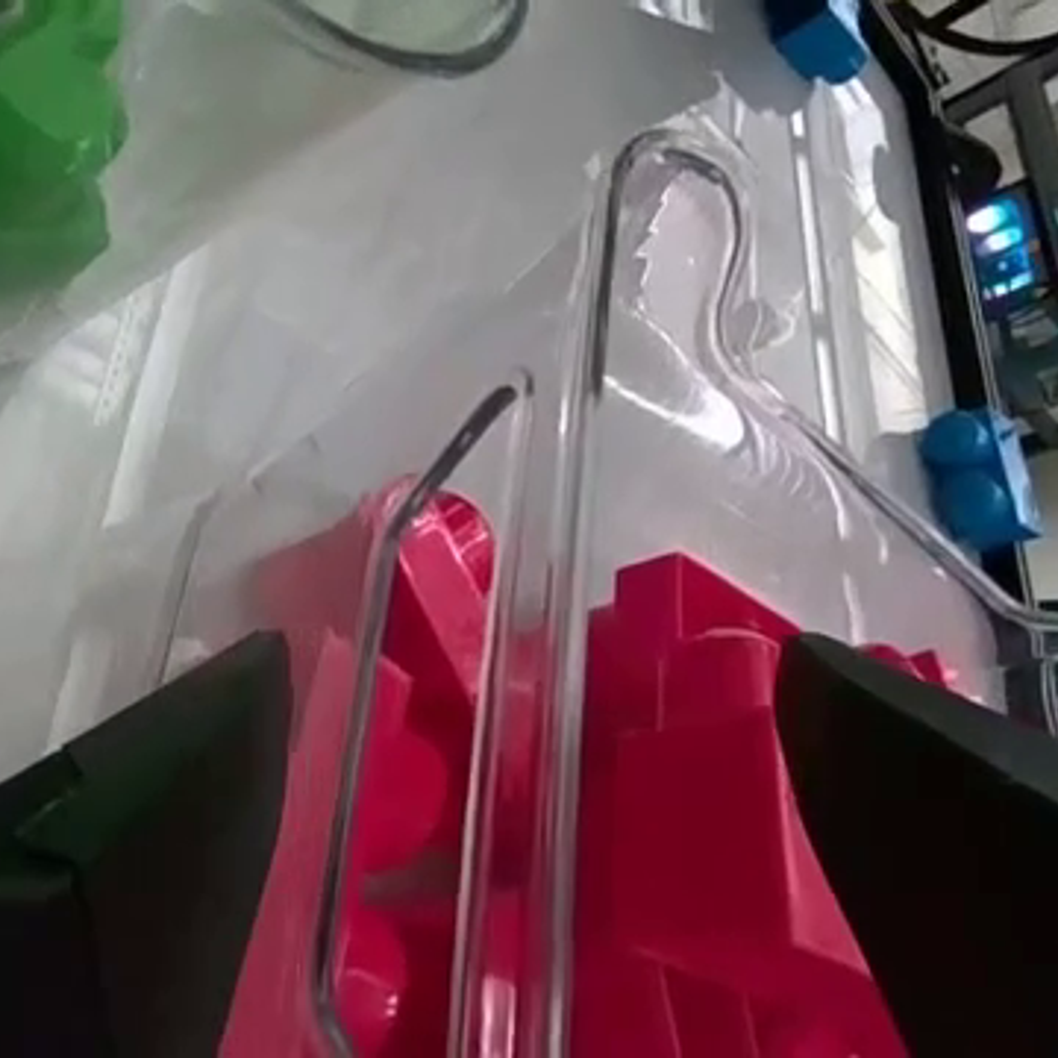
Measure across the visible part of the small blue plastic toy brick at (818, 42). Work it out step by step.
True size ≈ 4.8 cm
Edges: (774, 42), (862, 42)
Size in pixels = 862 − 774 = 88 px
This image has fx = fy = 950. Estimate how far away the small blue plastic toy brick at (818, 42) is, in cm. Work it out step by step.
Distance = focal length × true size / size in pixels = 950 × 4.8 / 88 = 51.8 cm
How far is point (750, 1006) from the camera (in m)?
0.18
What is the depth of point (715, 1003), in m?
0.17
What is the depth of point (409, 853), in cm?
16.5
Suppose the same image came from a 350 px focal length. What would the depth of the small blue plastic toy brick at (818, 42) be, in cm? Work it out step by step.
Distance = focal length × true size / size in pixels = 350 × 4.8 / 88 = 19.1 cm
